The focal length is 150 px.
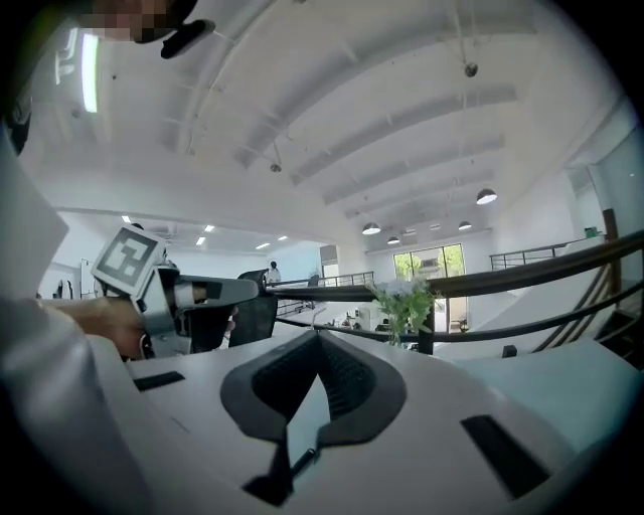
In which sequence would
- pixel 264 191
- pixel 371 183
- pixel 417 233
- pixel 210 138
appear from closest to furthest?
pixel 210 138 → pixel 264 191 → pixel 371 183 → pixel 417 233

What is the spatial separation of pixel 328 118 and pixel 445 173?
3378mm

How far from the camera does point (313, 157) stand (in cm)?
308.2

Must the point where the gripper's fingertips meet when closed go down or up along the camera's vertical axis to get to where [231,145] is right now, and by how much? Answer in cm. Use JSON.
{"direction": "up", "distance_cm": 216.0}

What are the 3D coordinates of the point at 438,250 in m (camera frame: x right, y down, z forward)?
(4.853, -0.226, 5.419)

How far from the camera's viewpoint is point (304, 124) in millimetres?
2184

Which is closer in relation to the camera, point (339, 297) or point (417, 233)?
point (339, 297)

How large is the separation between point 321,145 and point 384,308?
3.394 meters

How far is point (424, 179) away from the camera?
354.9 cm

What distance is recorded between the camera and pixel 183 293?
0.119 metres

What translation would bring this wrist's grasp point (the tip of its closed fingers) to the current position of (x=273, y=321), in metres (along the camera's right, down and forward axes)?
(-0.245, 0.288, 0.636)

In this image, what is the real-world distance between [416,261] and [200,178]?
7399 mm

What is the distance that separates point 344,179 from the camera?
12.936ft

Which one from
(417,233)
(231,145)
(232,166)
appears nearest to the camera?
(231,145)

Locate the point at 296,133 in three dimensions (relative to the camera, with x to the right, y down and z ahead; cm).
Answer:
(-46.6, -229.6, 236.1)

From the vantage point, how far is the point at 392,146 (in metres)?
2.709

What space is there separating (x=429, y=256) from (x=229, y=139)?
291.47 inches

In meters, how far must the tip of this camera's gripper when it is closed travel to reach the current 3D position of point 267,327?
0.767

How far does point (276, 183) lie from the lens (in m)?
3.497

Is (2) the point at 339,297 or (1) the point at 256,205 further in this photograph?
(1) the point at 256,205

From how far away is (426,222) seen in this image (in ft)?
16.612

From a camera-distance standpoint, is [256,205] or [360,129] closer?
[360,129]

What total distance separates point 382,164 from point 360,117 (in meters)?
1.498

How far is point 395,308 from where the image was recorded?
36.5 centimetres

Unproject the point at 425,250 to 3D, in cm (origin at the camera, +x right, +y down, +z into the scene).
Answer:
(435.9, -22.8, 567.6)

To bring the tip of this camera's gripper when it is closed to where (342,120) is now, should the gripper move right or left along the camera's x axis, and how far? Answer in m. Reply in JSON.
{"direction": "right", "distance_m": 0.384}

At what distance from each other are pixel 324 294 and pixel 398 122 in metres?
3.331
